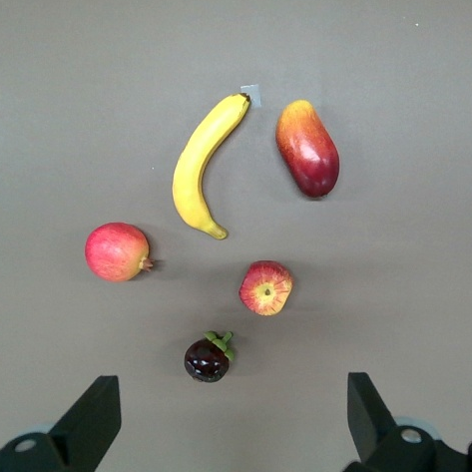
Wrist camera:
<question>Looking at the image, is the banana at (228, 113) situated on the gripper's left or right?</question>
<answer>left</answer>
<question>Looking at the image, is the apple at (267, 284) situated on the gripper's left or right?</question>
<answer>right</answer>
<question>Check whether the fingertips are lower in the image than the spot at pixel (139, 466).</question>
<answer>no</answer>
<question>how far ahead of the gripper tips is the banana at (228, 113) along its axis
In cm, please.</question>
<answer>roughly 33.0 cm</answer>
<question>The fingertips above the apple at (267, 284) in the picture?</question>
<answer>no</answer>
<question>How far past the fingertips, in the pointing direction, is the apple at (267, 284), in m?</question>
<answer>roughly 0.321 m</answer>
